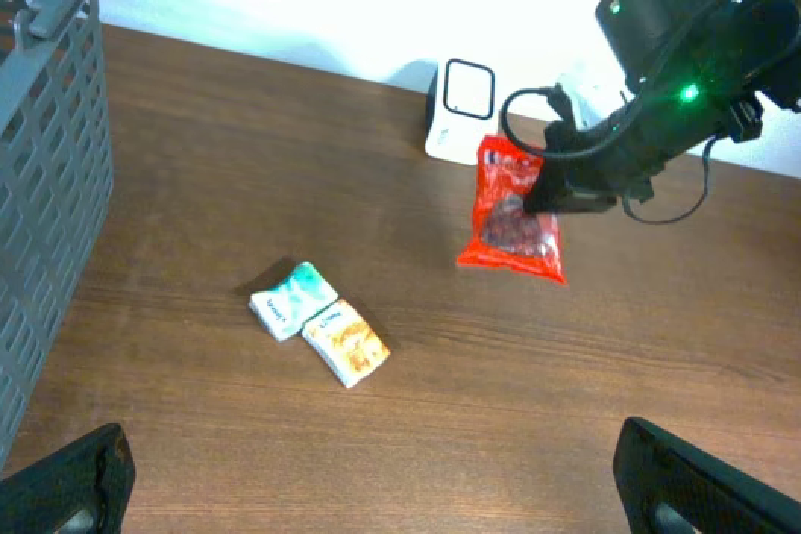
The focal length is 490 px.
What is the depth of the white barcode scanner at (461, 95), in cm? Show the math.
True size ≈ 13.8 cm
Edges: (460, 162), (463, 59)
Apparent size = √((463 − 460)² + (162 − 59)²) = 103 px
Depth = focal length × true size / apparent size = 490 × 13.8 / 103 = 65.7 cm
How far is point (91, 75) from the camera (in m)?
0.36
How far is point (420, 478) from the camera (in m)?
0.46
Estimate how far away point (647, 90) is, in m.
0.35
